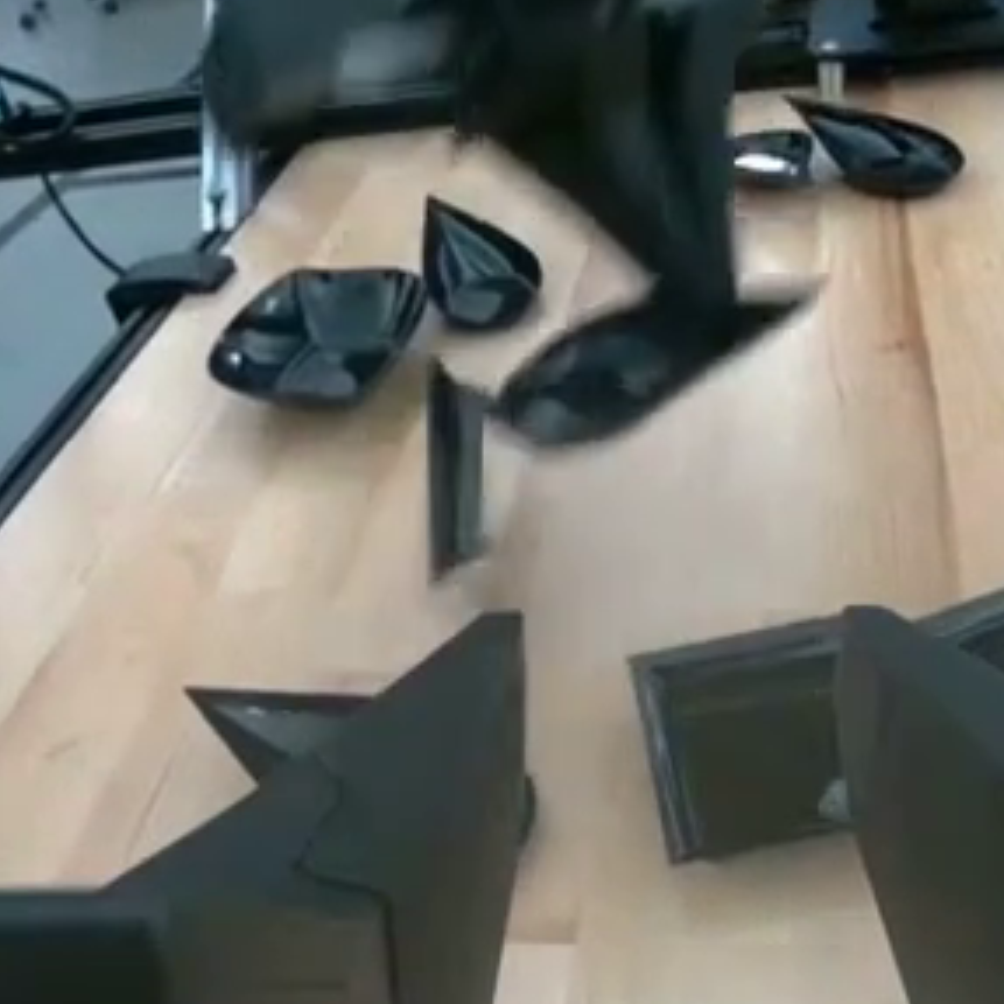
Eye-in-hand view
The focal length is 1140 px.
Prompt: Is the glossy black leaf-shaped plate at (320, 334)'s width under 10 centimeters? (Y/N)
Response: Y.

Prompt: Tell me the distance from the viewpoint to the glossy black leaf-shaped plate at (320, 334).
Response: Around 44.8 centimeters.

